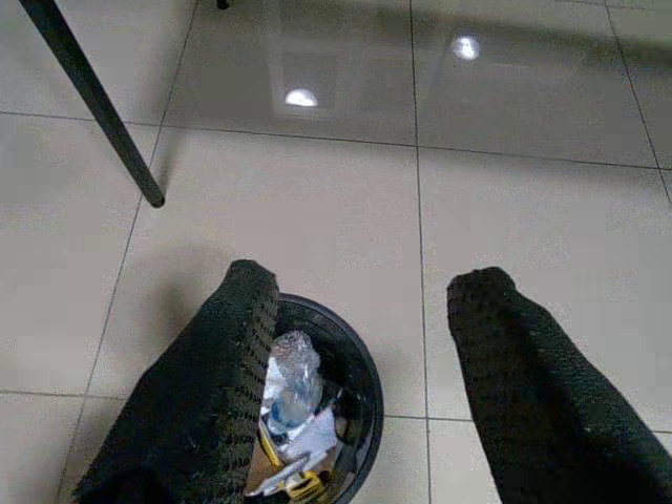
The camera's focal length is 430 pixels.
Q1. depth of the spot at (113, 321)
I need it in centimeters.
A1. 70.4 centimeters.

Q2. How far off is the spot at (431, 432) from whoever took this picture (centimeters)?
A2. 67.5 centimeters.

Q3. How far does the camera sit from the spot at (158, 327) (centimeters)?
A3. 70.6 centimeters.

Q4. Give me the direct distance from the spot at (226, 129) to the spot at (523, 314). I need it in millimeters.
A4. 877 millimeters.

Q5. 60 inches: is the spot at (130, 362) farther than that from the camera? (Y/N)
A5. N.

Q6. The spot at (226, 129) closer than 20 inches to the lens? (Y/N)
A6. N.

